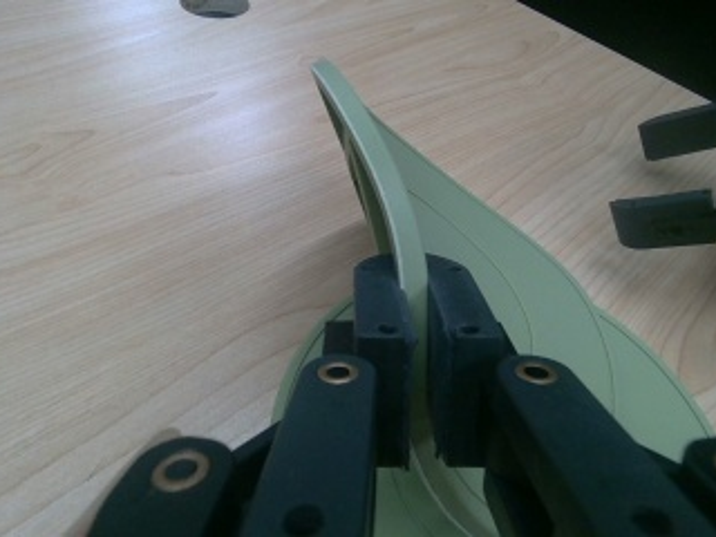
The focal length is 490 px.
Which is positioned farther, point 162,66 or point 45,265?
point 162,66

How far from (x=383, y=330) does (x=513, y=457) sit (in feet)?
0.091

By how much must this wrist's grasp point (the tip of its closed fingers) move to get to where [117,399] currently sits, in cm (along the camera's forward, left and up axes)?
(5.0, 9.1, -3.7)

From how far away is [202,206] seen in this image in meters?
0.225

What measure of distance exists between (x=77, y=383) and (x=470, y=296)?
0.143m

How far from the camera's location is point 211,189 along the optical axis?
0.765ft

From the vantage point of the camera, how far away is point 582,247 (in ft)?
0.806

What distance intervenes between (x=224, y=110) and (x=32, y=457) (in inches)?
7.71

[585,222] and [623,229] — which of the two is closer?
[623,229]

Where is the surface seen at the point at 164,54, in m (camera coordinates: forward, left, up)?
(0.302, 0.121, 0.134)

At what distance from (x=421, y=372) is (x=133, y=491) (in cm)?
5.5

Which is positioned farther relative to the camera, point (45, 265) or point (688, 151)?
point (688, 151)

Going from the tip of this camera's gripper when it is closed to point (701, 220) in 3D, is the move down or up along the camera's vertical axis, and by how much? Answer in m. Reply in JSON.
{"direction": "up", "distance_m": 0.027}

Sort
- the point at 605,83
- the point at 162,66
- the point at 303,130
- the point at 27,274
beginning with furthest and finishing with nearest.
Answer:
the point at 605,83, the point at 162,66, the point at 303,130, the point at 27,274

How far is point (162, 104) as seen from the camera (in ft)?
0.887

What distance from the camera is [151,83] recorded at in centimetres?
28.1

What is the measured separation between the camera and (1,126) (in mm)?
240

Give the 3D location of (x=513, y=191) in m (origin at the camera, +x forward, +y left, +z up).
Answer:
(0.266, -0.085, 0.042)

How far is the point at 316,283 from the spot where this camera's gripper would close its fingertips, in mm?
97

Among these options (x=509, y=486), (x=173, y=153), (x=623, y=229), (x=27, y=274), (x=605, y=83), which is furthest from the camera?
(x=605, y=83)

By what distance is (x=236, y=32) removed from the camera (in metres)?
0.332

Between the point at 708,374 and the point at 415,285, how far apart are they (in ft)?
0.595

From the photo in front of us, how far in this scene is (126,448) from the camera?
154 millimetres

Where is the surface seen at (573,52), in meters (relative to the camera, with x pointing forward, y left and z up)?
(0.386, -0.172, 0.173)

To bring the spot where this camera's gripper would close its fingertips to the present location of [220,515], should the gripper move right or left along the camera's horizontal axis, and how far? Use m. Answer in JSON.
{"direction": "left", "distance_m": 0.025}

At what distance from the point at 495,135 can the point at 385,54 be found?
10.5cm

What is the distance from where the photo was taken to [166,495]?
2.12 inches
